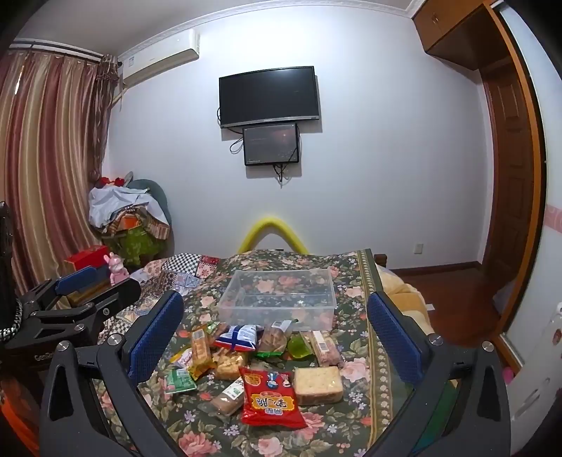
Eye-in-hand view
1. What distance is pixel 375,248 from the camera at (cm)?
About 159.8 cm.
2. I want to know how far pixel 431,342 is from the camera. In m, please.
About 0.060 m.
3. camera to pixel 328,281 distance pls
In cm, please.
About 52.0 cm.
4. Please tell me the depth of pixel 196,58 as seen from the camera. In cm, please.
About 130.9 cm.
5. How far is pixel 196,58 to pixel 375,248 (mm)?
About 2198 mm.
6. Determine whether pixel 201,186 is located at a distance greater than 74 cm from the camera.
Yes.
